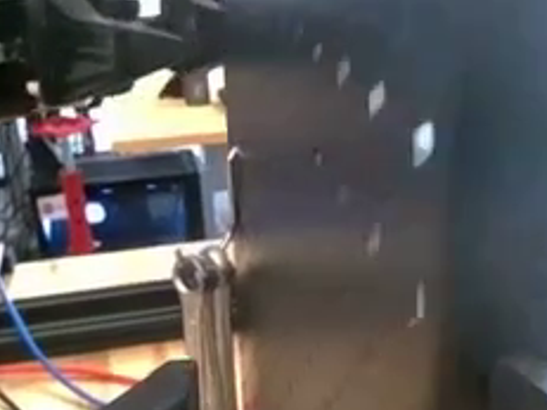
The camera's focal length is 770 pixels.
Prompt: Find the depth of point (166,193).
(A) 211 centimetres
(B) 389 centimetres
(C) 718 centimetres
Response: (A)

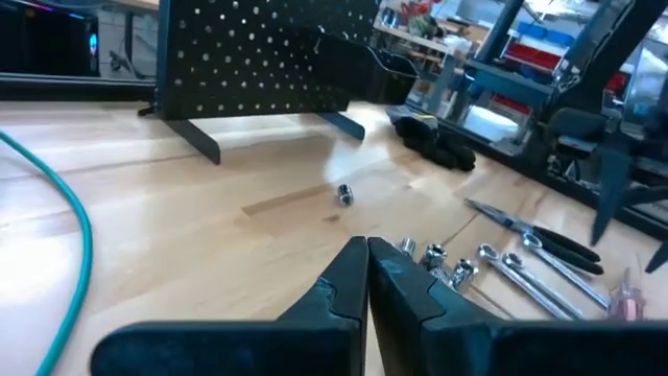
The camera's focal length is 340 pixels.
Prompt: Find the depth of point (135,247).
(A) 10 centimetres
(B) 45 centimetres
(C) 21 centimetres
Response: (C)

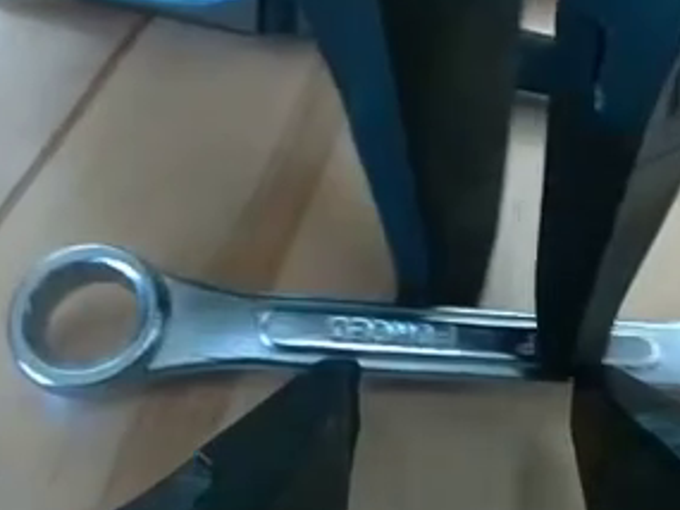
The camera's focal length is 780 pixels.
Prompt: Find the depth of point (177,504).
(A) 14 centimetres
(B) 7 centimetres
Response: (B)

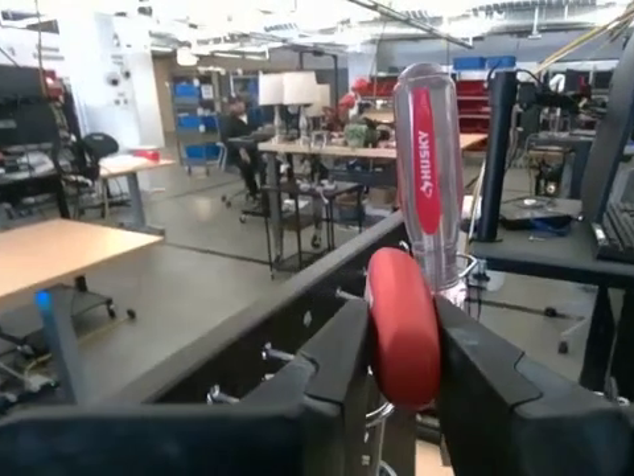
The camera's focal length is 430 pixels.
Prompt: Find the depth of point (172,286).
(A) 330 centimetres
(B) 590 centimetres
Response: (A)

